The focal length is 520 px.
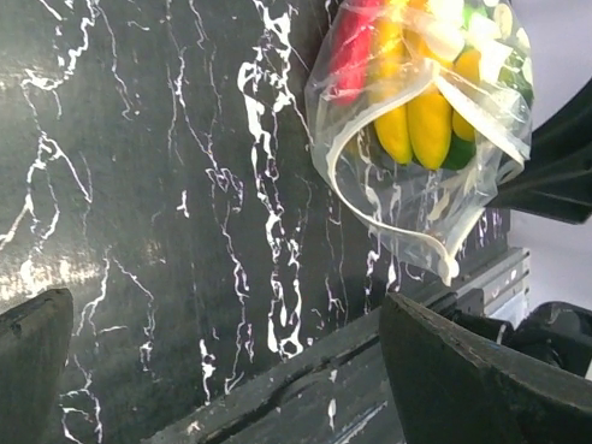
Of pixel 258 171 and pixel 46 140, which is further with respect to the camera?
pixel 258 171

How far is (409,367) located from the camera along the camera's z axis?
12.5cm

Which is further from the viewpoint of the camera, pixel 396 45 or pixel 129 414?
pixel 396 45

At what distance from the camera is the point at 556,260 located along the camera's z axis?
82.6 centimetres

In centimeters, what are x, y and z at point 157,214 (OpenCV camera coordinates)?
(-8.0, -0.4, 29.1)

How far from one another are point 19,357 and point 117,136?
184 millimetres

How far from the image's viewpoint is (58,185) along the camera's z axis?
24.2 centimetres

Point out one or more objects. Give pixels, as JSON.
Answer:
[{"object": "fake food", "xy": [416, 111]}]

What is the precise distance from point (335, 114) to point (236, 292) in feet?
0.45

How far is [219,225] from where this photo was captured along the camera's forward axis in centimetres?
33.1

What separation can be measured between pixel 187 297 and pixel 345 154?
0.20m

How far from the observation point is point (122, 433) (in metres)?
0.28

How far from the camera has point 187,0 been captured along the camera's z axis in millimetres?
301

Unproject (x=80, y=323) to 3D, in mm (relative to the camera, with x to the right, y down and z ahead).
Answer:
(-111, 52, 255)

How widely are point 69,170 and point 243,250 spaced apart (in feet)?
0.45

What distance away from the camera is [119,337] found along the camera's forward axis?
27.5 centimetres

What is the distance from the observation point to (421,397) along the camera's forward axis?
0.12 meters

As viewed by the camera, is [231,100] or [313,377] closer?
[231,100]
